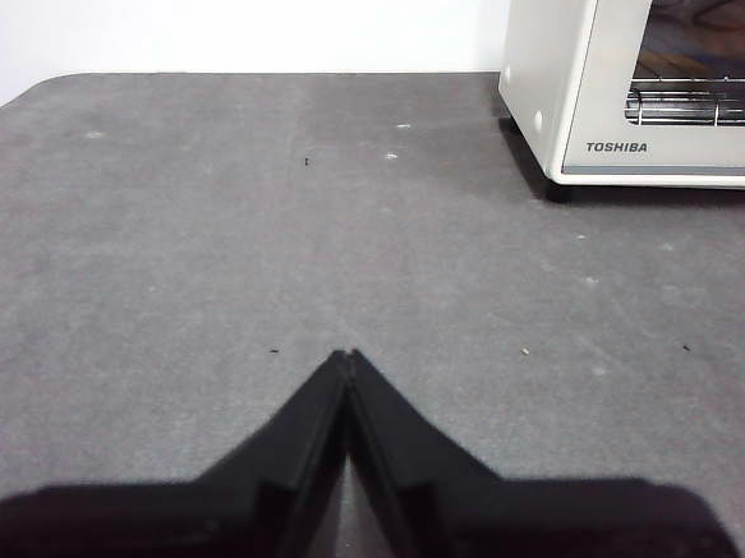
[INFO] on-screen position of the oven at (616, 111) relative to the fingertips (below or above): Above.
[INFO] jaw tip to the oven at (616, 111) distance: 0.34 m.
